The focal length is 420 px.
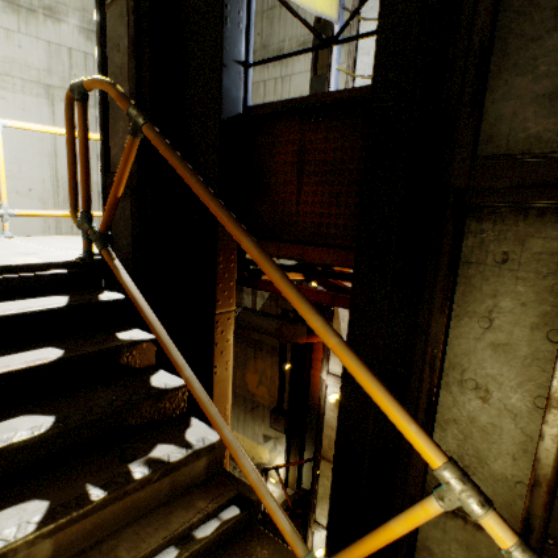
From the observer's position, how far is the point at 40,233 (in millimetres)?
8817

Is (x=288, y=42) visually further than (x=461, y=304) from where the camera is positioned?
Yes

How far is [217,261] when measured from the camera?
3452 mm

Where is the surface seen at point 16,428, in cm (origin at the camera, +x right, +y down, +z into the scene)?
(-141, 80, 211)

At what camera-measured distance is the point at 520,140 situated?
1.79m

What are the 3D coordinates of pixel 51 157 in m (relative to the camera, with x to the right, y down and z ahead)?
(-4.89, -2.59, 8.83)

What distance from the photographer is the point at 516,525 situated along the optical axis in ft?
6.24

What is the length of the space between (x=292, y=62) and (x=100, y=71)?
7789 millimetres

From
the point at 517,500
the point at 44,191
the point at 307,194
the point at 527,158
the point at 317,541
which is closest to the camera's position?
the point at 527,158

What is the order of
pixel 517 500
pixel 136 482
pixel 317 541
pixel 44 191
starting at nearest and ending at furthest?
pixel 517 500 → pixel 136 482 → pixel 317 541 → pixel 44 191

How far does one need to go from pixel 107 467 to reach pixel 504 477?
6.52ft

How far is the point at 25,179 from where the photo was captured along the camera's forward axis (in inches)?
334

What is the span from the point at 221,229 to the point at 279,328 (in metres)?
7.03

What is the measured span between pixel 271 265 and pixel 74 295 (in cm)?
190

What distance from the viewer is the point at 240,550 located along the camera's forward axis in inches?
91.5

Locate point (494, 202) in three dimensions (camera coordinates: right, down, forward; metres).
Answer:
(0.87, -0.31, 1.82)

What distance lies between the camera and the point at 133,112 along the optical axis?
2669mm

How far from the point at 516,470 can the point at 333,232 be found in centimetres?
182

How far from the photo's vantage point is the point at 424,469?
2.09 meters

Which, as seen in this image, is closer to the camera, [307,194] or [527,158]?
[527,158]

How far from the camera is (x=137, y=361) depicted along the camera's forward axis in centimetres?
296

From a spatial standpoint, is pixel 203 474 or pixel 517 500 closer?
pixel 517 500

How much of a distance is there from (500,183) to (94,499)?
2.34 metres
